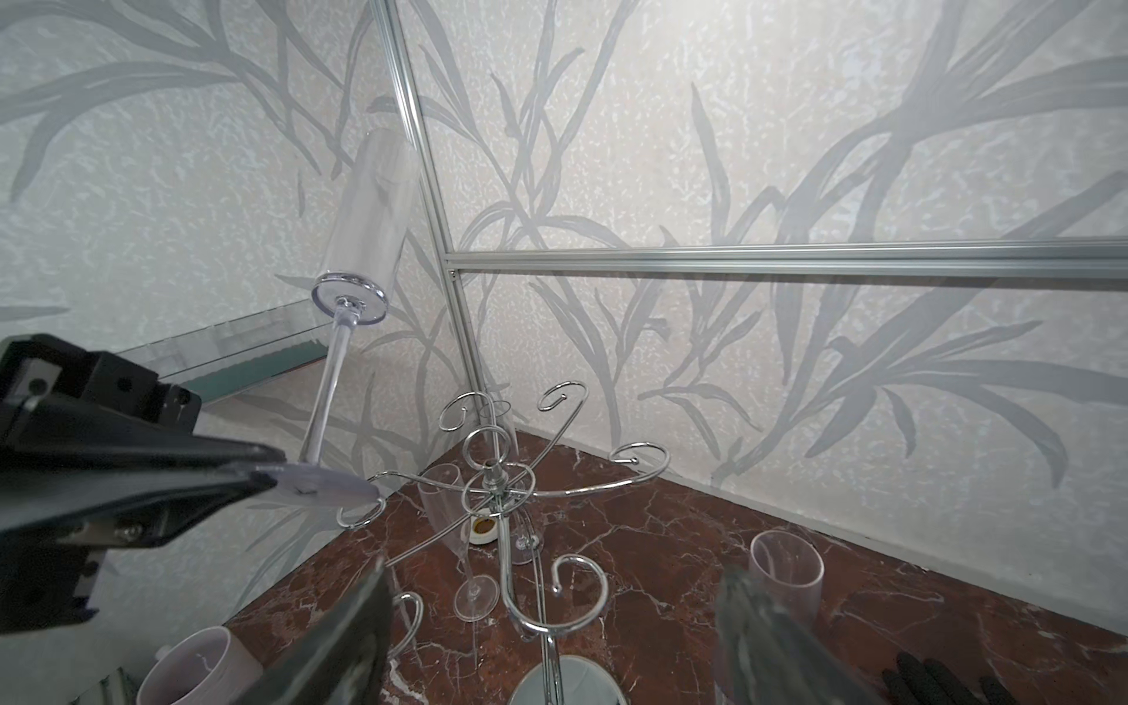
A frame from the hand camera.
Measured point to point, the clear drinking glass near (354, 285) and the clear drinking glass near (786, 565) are 16.1 inches apart.
